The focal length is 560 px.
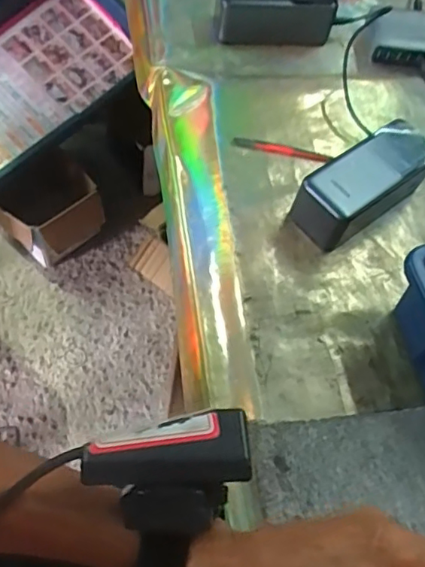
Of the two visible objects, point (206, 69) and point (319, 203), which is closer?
point (319, 203)

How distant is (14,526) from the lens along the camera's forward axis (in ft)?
0.798

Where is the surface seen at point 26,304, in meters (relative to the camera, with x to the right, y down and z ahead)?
(-0.338, 0.037, 0.996)

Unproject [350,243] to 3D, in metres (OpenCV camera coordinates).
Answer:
(0.122, -0.036, 0.495)

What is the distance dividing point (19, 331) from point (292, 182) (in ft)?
2.132

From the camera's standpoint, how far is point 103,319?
1.014 metres

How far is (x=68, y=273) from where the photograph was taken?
1037mm

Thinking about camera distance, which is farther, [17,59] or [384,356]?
[17,59]

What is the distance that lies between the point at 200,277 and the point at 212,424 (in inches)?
9.74

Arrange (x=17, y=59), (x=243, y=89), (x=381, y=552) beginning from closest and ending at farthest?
1. (x=381, y=552)
2. (x=243, y=89)
3. (x=17, y=59)

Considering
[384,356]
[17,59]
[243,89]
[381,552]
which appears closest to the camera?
[381,552]

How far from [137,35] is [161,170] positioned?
8.18 inches

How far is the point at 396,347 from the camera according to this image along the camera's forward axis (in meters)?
0.449

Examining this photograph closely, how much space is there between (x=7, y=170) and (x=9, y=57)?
0.233 m

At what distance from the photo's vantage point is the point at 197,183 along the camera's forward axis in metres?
0.518

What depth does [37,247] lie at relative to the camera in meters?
0.983

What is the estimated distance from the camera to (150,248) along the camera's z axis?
35.63 inches

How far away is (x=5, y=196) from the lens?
3.106 ft

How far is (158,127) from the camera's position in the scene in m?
0.587

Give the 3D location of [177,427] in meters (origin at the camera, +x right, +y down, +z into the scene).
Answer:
(-0.015, 0.060, 0.232)

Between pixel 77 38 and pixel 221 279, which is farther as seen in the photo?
pixel 77 38

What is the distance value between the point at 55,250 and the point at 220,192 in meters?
0.550

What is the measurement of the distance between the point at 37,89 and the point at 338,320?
2.578ft
